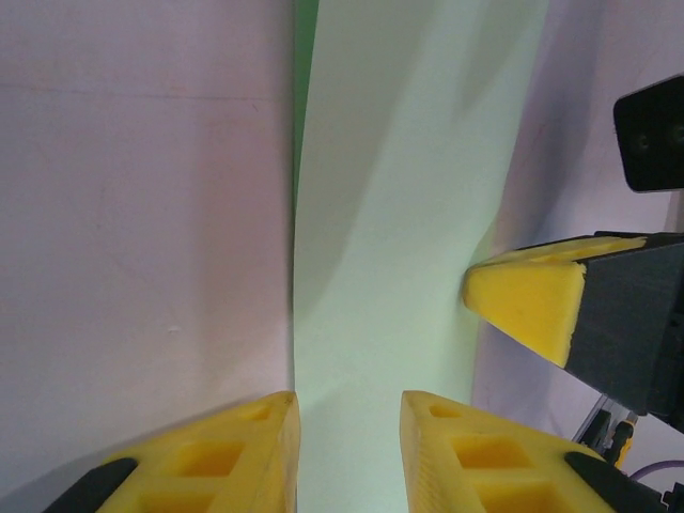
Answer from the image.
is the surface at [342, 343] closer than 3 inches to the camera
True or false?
False.
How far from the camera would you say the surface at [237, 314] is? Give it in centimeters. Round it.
It's roughly 9 centimeters from the lens.
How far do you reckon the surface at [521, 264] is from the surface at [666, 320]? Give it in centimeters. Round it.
Best guess: 5 centimeters.
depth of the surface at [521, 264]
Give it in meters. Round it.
Its depth is about 0.15 meters.
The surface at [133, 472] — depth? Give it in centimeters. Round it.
Depth: 6 centimeters.
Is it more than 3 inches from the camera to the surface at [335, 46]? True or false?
True.
